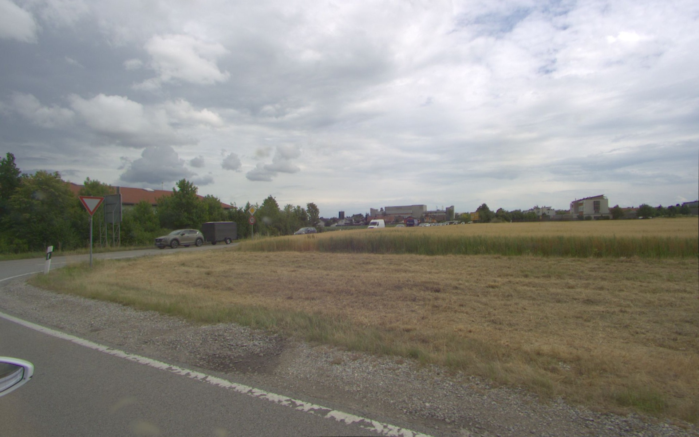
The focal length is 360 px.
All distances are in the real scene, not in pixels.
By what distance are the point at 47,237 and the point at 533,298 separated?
39.7 metres

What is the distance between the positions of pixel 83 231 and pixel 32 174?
252 inches

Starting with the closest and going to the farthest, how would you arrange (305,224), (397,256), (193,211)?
1. (397,256)
2. (193,211)
3. (305,224)

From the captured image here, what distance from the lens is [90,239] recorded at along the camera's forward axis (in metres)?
35.4

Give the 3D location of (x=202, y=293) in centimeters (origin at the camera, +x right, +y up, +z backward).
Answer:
(-356, -159, -865)

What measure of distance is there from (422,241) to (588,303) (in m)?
11.6

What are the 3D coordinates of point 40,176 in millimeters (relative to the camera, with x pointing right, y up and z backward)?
(-28558, 4348, -33037)

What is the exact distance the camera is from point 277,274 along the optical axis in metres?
12.0

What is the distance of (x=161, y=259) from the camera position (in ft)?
55.3

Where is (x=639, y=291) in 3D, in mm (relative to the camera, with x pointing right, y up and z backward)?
(6744, -1495, -8339)

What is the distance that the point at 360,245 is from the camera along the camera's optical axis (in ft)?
67.1

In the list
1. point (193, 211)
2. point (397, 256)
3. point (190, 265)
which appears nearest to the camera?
point (190, 265)

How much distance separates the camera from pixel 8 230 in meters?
33.1

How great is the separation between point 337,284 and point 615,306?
20.3 feet

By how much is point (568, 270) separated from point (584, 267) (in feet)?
3.29

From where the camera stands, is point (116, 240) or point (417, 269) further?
point (116, 240)

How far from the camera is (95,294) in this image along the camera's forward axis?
8104 millimetres

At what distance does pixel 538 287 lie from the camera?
9.25m

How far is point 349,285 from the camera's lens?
9498mm

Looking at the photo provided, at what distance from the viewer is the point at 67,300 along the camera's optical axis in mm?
7768

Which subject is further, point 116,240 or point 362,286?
point 116,240

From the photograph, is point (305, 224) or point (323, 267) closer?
point (323, 267)

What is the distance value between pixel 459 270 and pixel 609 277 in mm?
4162
